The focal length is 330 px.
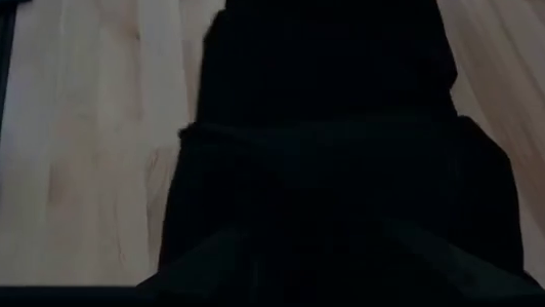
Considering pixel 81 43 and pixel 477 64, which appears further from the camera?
pixel 81 43

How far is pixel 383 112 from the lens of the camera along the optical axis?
0.28 meters

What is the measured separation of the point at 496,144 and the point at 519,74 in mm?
73

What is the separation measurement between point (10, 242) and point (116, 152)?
116 mm

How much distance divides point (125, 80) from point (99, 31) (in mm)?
80

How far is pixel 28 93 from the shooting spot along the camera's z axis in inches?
14.00

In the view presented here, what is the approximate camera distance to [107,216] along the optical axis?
11.40 inches

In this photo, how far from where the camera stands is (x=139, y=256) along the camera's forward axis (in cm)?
27.2

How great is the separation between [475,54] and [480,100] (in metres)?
0.05

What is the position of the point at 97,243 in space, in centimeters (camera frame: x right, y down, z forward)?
(-14.6, 7.6, 28.1)

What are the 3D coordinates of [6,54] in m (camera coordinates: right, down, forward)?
(-0.296, -0.110, 0.382)

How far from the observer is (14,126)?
13.46 inches

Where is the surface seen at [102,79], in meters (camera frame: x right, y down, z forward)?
(-0.174, -0.076, 0.348)

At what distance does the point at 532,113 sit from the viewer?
26.6 cm

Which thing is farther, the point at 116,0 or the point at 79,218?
the point at 116,0

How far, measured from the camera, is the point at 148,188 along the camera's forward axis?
294 mm

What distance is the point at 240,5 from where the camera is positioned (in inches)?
14.02

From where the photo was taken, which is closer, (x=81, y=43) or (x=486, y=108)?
(x=486, y=108)

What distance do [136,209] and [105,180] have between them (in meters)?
0.04

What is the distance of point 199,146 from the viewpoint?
0.960 feet

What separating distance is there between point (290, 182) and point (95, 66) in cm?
24.8
